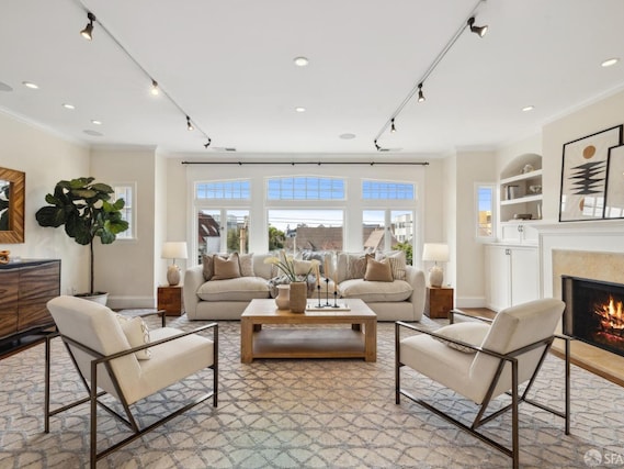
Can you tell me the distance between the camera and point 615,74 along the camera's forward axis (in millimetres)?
3004

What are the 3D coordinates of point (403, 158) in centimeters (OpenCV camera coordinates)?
(169, -141, 603)

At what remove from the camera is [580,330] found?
3.72 metres

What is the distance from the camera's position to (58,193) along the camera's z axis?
14.3 feet

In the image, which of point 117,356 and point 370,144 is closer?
point 117,356

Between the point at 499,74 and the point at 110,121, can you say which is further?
the point at 110,121

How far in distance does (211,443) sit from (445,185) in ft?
18.2

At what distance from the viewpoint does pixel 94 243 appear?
530cm

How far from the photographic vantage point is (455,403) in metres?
2.34

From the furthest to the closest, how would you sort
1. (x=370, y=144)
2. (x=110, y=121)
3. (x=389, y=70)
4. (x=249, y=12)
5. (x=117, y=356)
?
(x=370, y=144) > (x=110, y=121) > (x=389, y=70) > (x=249, y=12) > (x=117, y=356)

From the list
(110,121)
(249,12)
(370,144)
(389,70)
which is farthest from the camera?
(370,144)

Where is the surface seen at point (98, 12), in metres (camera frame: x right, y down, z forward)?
(-1.43, -1.48, 2.13)

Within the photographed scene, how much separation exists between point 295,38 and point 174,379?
2548mm

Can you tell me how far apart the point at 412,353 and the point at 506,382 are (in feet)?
1.81

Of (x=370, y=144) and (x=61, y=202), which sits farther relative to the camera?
(x=370, y=144)

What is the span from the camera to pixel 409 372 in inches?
113

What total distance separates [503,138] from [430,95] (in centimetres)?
234

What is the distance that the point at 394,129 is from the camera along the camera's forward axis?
4193 mm

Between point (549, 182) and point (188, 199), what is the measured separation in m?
5.61

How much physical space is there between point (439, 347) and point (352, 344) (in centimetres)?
128

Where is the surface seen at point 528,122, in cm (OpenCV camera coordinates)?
(286, -148, 431)

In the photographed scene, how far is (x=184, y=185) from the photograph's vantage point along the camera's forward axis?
5.94 m

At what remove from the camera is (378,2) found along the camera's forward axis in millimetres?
2066
